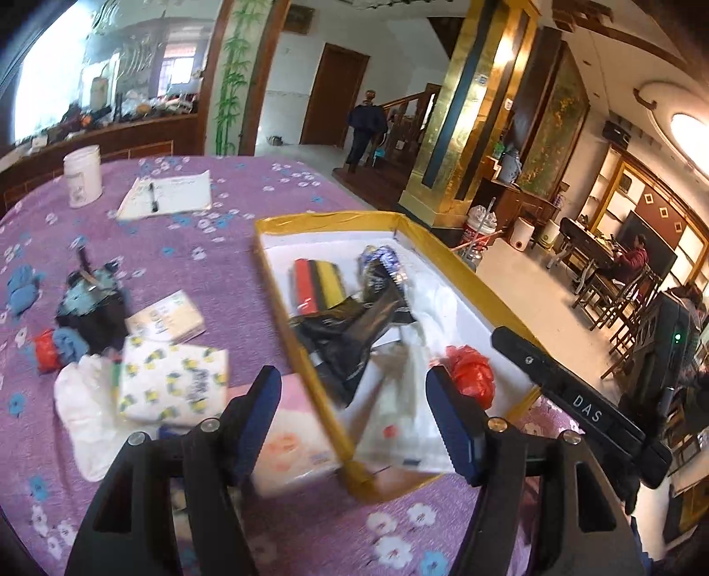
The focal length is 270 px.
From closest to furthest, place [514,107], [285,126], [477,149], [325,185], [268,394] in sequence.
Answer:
[268,394] → [325,185] → [477,149] → [514,107] → [285,126]

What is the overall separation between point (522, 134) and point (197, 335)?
128.71 inches

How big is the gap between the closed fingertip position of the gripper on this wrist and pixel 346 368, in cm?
6.1

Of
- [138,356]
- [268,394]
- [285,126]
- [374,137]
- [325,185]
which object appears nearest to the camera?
[268,394]

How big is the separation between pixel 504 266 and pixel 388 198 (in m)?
1.39

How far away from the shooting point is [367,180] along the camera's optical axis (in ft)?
9.56

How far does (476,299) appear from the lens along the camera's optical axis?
31.6 cm

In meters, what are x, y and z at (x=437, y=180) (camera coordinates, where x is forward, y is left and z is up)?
(1.938, -0.658, 0.931)

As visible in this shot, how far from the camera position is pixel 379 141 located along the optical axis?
115.55 inches

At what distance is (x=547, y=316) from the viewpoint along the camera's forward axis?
2034 mm

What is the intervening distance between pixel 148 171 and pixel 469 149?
202.3 centimetres

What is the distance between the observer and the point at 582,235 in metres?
2.45

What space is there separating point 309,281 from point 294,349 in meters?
0.09

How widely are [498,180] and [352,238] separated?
7.771 feet

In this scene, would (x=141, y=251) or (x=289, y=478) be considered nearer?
(x=289, y=478)

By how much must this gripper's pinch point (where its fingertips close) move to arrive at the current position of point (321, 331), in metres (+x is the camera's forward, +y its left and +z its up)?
(0.060, 0.022, 0.011)

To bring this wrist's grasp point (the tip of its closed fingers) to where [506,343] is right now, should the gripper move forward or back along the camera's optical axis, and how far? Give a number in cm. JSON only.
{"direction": "forward", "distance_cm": 3.9}

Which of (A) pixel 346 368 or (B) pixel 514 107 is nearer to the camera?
(A) pixel 346 368

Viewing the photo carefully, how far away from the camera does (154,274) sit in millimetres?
245

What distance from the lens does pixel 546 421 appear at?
212 millimetres

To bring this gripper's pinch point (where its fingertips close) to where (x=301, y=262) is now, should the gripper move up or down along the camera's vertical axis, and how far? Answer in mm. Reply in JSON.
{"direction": "up", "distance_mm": 73}

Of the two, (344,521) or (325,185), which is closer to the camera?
(344,521)

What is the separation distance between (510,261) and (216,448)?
10.539 feet

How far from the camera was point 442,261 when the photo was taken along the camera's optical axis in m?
0.36

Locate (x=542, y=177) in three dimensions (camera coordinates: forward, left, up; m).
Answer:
(3.045, -2.806, 1.811)

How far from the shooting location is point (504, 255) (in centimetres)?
278.1

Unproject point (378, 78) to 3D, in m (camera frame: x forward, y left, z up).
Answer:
(3.921, -0.466, 4.193)
